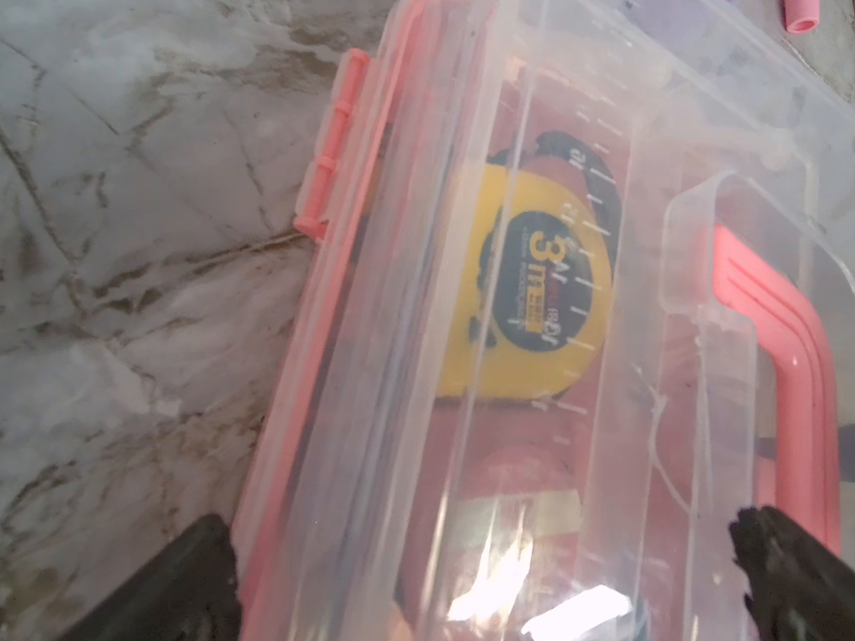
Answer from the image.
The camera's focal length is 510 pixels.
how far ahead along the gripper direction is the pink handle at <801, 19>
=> 36.0 cm along the approach axis.
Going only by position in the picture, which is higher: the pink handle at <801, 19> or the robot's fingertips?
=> The pink handle at <801, 19> is higher in the picture.
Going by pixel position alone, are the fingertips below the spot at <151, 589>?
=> No.
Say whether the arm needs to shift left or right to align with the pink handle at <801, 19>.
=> Hmm, right.
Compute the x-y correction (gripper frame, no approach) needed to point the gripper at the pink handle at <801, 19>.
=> The gripper should go 23.6 cm right and 5.9 cm up.
